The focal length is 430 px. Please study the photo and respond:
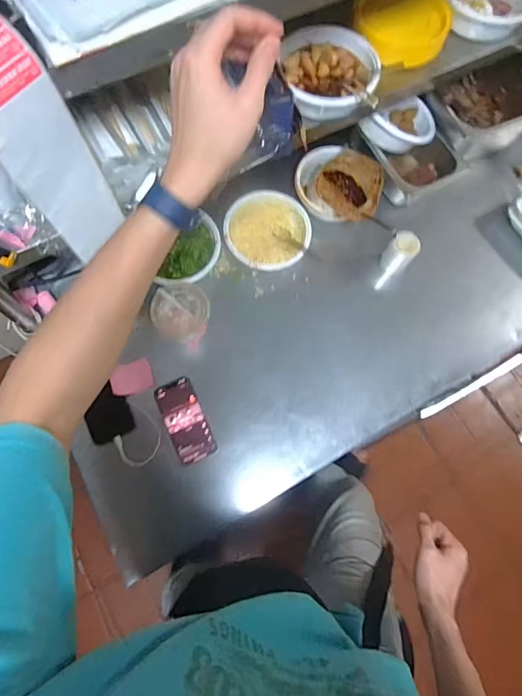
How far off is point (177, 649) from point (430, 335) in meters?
0.727

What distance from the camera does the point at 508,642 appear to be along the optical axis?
1543 millimetres

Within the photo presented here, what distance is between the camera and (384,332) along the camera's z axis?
90.5cm

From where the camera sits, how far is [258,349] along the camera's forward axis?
0.879 metres

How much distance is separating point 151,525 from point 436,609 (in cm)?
43.9

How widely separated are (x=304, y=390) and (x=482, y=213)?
22.84 inches

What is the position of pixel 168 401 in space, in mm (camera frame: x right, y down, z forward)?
(-169, 94, 791)

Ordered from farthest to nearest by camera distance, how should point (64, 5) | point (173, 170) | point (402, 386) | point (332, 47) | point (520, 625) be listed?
1. point (520, 625)
2. point (402, 386)
3. point (332, 47)
4. point (64, 5)
5. point (173, 170)

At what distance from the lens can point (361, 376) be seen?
34.48 inches

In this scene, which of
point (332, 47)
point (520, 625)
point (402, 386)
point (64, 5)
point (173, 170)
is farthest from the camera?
point (520, 625)

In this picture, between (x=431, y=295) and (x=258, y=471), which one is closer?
(x=258, y=471)

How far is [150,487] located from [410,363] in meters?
0.548

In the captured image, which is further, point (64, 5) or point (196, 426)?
point (196, 426)

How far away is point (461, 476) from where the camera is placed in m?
1.711

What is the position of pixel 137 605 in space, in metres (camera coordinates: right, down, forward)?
(-0.197, 0.400, 0.718)

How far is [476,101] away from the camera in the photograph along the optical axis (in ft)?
3.354

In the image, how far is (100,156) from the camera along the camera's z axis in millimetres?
578

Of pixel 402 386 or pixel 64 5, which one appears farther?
pixel 402 386

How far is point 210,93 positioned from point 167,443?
0.623m

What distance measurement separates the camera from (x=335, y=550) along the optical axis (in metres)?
0.842

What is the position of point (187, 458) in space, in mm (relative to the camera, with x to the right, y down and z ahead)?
(-129, 187, 771)

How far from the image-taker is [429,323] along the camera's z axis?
90.8 cm

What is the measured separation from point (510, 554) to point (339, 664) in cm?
147.5
